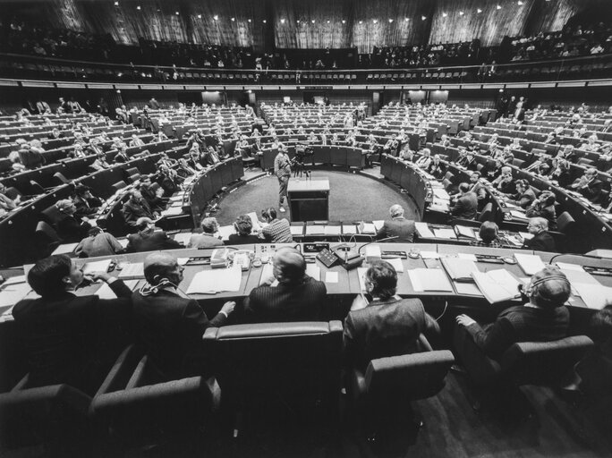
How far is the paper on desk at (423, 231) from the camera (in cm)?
401.6
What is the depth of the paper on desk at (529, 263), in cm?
292.4
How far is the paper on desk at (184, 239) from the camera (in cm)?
442.2
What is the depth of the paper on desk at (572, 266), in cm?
289.1
